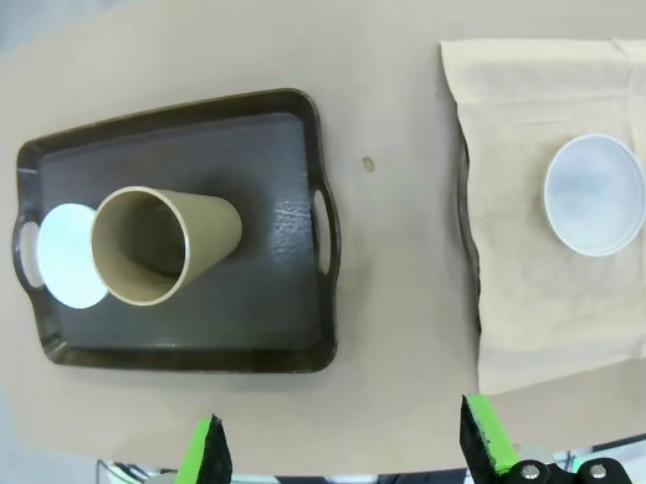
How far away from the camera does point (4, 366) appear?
1.669 ft

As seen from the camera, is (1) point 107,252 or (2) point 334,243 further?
(2) point 334,243

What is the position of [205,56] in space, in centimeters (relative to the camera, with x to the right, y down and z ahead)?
(-12.5, -19.7, 44.1)

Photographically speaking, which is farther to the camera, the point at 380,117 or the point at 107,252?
the point at 380,117

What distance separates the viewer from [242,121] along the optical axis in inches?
17.52

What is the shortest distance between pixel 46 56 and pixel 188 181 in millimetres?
260

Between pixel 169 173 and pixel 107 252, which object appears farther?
pixel 169 173

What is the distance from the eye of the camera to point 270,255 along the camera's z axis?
461 mm

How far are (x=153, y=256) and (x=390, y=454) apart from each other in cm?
35.3

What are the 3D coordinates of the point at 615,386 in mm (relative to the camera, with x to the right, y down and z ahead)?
(367, 180, 463)

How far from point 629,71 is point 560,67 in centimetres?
9.3

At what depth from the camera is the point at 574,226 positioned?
0.406 meters

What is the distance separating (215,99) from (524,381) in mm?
453

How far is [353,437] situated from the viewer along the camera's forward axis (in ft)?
1.595

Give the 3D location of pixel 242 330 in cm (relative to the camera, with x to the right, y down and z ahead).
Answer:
(-8.6, 9.5, 47.3)

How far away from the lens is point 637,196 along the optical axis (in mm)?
377

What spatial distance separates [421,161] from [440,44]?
4.97 inches

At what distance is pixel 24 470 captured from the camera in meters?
1.556

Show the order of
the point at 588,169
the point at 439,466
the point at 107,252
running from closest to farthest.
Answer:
the point at 107,252 → the point at 588,169 → the point at 439,466

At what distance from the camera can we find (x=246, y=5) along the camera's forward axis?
432mm

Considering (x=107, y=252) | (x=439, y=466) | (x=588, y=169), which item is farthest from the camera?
(x=439, y=466)

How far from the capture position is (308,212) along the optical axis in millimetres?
454

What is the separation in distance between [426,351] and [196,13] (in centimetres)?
44.6
